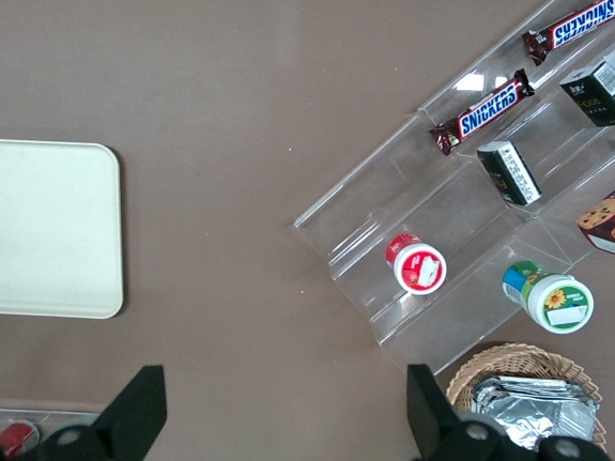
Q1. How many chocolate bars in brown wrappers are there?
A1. Two.

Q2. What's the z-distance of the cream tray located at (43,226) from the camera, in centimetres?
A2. 62.3 cm

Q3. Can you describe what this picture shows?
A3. A clear tiered rack holding candy bars, small boxes and a tub sits on a brown-grey surface with a pale tray to the left, a wicker basket of foil-wrapped items below, and dark gripper fingers at the bottom edge.

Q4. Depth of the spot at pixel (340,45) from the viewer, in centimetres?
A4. 55.6 cm

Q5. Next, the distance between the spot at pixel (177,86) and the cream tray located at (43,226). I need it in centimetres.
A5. 28.2 cm

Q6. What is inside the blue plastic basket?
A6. The basket is brown wicker; it holds silver foil-wrapped items.

